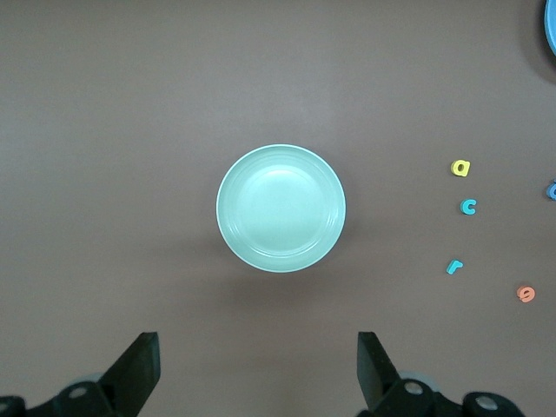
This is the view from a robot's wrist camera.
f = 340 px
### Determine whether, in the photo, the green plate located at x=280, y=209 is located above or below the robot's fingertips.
The green plate located at x=280, y=209 appears above the robot's fingertips in the photo.

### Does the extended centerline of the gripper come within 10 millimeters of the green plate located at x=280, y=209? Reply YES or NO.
NO.

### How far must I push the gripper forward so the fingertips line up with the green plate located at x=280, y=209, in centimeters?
37.2 centimeters along the approach axis.

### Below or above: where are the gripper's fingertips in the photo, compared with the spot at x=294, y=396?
In the photo, the gripper's fingertips are above the spot at x=294, y=396.

